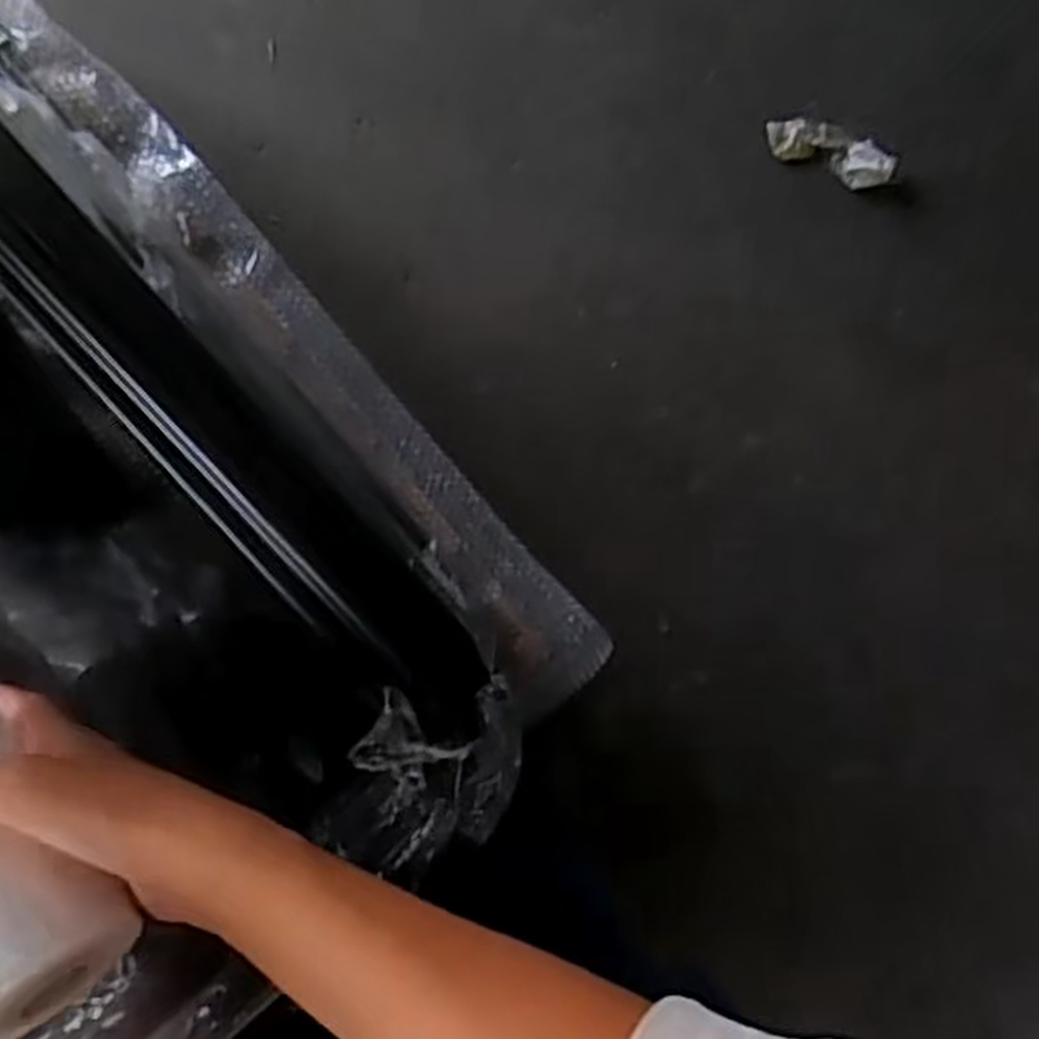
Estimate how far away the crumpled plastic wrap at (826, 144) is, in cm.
128.0
